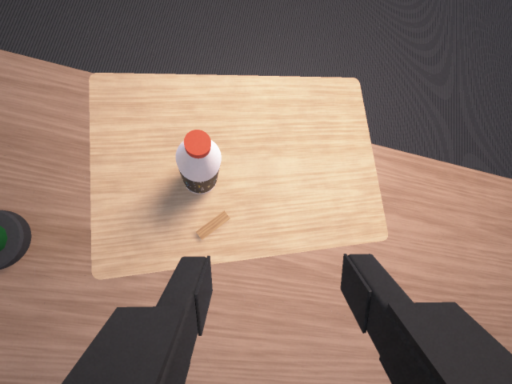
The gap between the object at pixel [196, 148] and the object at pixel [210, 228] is 4.3 cm.
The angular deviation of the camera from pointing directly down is 15 degrees.
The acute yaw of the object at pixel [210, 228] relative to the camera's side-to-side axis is 38 degrees.
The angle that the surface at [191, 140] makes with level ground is 0 degrees.
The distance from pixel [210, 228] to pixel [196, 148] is 19.3 cm.
